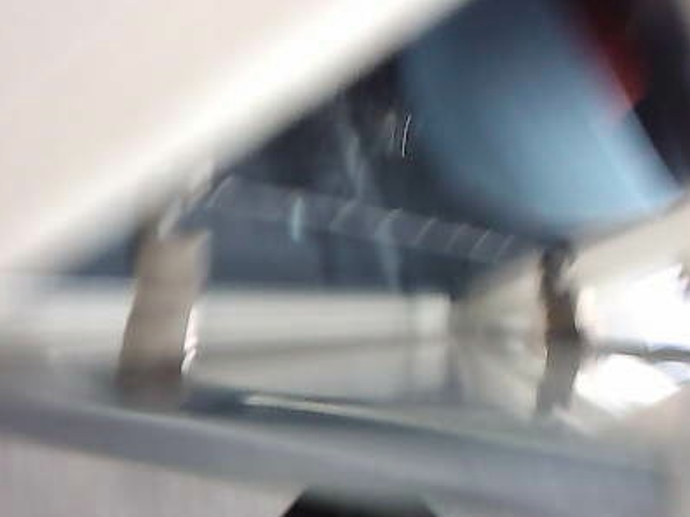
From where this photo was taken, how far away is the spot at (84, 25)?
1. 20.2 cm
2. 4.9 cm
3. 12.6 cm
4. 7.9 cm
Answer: 4.
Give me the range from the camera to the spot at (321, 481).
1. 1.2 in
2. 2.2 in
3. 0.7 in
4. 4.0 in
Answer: 4.
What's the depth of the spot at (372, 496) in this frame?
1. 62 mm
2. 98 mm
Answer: 2.
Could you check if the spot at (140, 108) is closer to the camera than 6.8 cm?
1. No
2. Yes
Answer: 1.
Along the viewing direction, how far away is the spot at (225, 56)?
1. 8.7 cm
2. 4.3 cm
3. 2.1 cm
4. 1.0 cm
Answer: 1.
